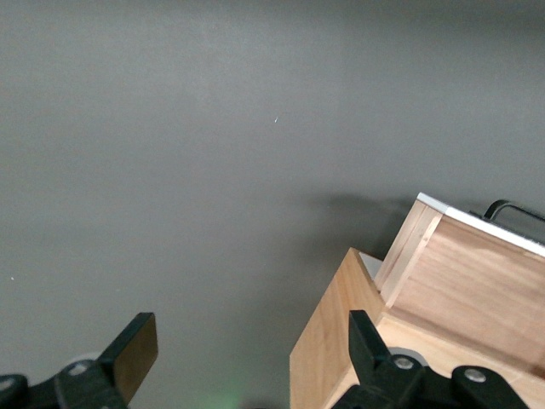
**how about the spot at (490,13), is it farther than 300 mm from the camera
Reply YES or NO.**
YES

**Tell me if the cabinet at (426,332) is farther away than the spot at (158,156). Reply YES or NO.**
NO

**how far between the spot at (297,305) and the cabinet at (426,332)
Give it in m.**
about 0.270 m

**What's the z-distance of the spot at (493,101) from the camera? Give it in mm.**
about 508 mm

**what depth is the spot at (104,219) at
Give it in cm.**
about 58.7 cm

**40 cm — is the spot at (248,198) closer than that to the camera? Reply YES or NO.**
NO

